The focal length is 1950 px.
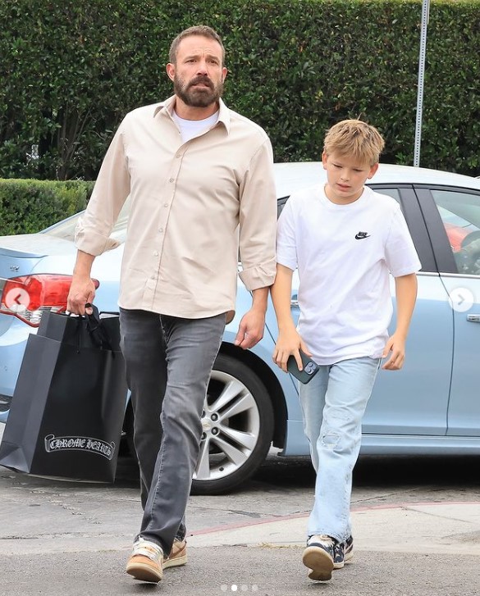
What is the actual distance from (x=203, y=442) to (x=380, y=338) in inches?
106

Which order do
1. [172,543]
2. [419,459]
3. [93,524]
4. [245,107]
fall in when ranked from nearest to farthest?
[172,543], [93,524], [419,459], [245,107]

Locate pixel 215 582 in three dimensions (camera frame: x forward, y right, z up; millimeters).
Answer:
(6455, -81, -941)

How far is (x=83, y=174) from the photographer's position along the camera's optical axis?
2167cm

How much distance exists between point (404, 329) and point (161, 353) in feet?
2.72

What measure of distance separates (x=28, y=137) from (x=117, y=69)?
47.1 inches

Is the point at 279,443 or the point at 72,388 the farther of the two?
the point at 279,443

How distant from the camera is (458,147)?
21.2 metres

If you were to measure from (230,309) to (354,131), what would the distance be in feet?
2.42

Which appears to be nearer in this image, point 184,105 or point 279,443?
point 184,105

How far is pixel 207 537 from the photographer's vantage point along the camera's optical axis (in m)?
7.60

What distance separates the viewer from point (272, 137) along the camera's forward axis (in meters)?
20.9

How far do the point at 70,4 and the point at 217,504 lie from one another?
1157 centimetres

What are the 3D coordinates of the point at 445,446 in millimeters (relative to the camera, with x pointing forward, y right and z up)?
(9514, 1003, -723)

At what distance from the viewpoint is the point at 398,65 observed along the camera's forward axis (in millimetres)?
20854

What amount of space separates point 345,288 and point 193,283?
0.55 metres

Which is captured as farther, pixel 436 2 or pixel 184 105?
pixel 436 2

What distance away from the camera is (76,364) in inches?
276

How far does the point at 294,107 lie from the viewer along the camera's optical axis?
20.9 meters

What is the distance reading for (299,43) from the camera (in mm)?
20603

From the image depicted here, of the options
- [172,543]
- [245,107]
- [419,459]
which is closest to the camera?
[172,543]

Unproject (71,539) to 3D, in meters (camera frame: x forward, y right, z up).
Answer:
(7.90, -0.68, -0.98)

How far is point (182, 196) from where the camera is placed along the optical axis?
642 centimetres
